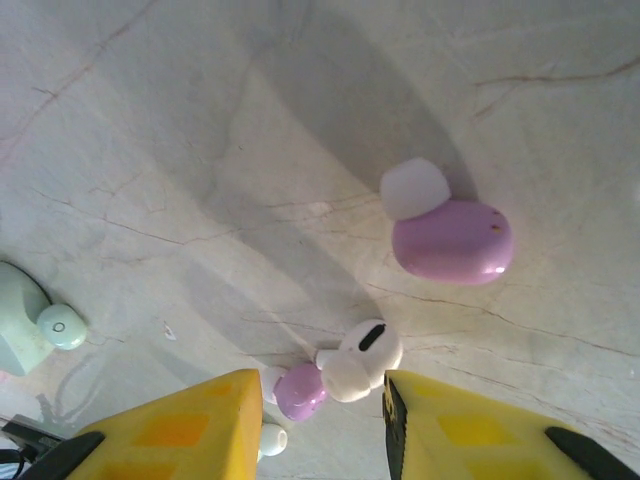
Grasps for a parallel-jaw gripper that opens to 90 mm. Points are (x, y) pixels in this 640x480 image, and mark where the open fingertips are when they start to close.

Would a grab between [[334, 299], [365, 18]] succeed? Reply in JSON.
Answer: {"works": false, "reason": "misses"}

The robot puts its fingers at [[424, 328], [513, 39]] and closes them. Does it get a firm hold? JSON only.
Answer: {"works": true}

